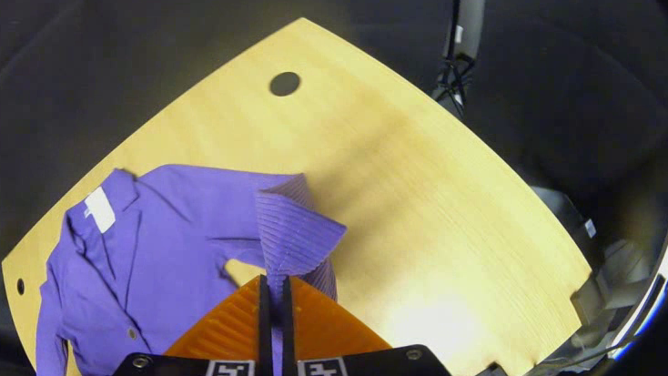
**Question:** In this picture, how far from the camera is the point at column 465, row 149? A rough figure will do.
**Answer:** Looks like 35 centimeters.

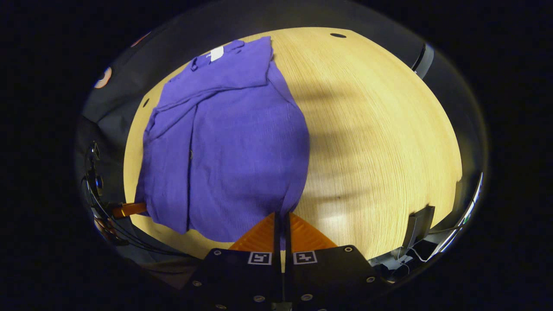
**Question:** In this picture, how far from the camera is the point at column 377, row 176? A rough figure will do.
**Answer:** Looks like 14 centimeters.

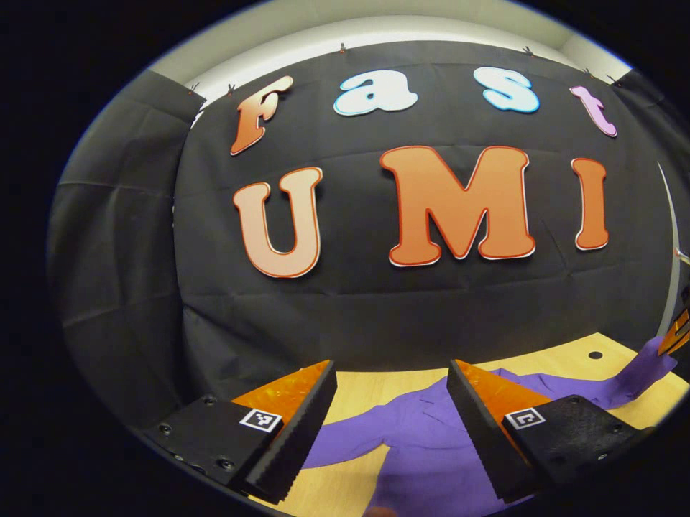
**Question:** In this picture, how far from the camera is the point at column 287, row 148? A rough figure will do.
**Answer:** Looks like 61 centimeters.

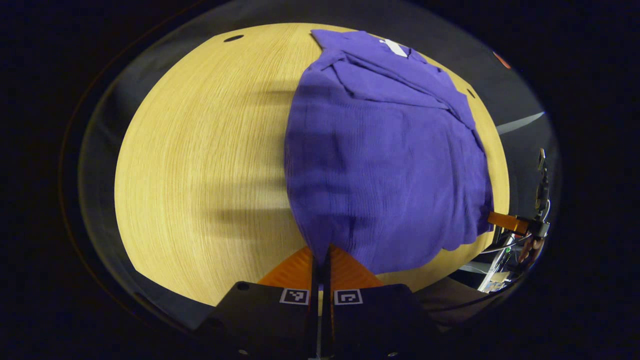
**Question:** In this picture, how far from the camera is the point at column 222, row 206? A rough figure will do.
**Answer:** Looks like 15 centimeters.

